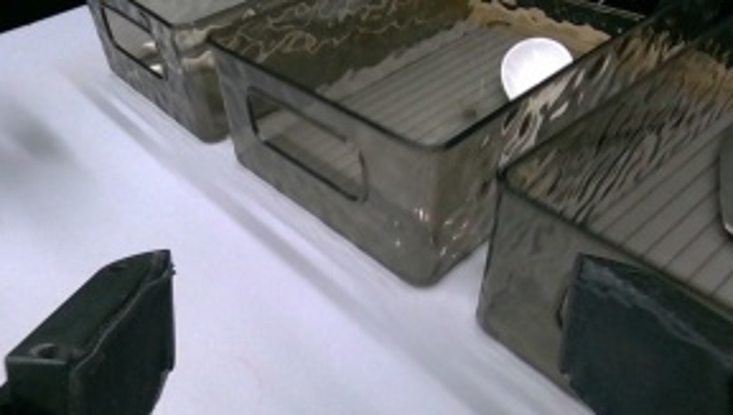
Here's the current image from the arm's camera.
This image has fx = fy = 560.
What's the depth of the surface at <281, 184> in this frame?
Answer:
294 mm.
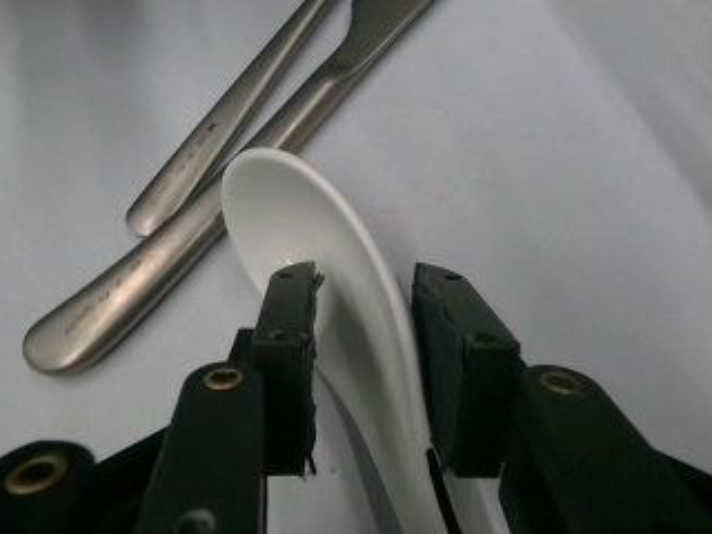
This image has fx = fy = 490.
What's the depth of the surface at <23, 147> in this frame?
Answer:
138 mm.
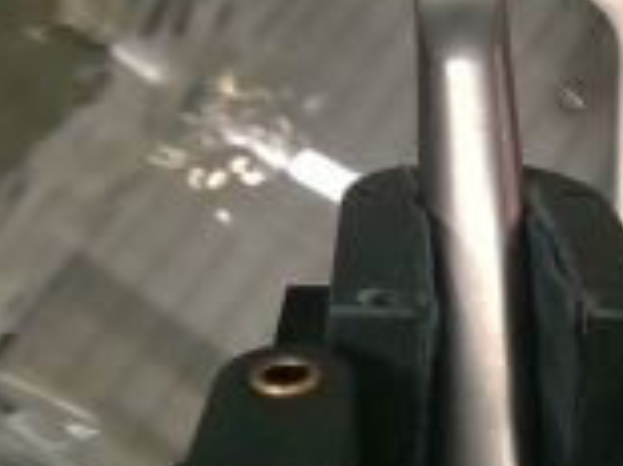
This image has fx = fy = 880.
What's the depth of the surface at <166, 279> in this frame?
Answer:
198 mm.
